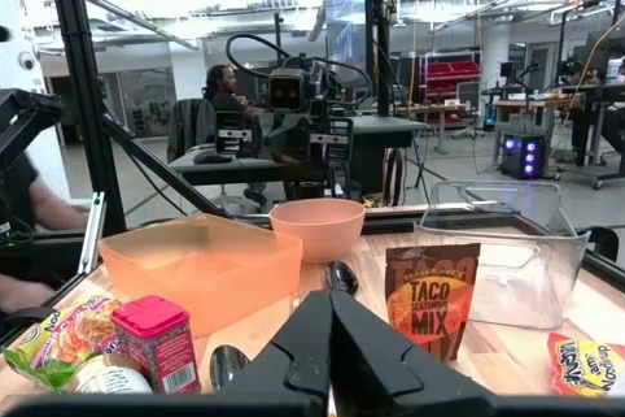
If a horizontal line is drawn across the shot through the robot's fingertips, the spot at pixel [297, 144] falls above it.
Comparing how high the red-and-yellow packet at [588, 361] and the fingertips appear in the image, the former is lower.
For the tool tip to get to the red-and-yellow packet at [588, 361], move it 0.220 m right, 0.148 m down and 0.173 m forward.
